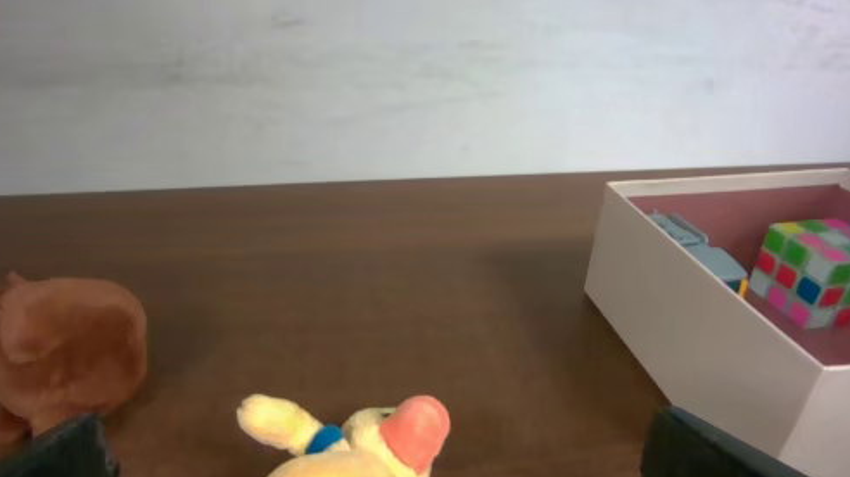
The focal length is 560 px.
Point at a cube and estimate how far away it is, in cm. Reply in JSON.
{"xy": [828, 268], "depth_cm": 36.2}
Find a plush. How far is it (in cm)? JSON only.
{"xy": [45, 336], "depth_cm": 28.7}
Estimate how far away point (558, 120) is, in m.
0.601
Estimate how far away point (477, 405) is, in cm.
33.2
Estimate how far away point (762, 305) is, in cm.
41.2
